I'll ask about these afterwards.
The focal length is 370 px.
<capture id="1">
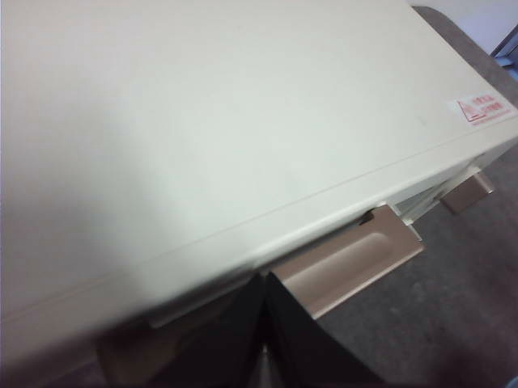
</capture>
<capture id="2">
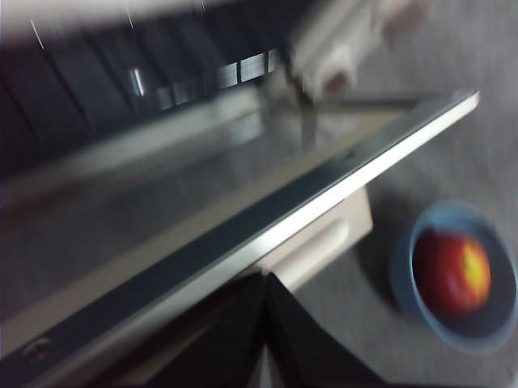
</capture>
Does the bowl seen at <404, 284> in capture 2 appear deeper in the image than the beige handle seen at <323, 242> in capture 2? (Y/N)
Y

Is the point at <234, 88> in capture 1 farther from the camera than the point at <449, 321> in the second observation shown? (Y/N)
N

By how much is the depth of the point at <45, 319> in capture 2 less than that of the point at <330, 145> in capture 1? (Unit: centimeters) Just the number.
6.8

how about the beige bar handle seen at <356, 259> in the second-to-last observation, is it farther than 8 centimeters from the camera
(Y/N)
Y

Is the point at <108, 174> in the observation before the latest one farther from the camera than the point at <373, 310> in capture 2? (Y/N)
N

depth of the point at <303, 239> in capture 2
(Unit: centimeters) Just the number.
14.5

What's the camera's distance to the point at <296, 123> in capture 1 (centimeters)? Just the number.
17.1

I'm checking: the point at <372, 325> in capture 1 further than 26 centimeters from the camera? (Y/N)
Y

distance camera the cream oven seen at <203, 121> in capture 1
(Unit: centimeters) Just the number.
15.4

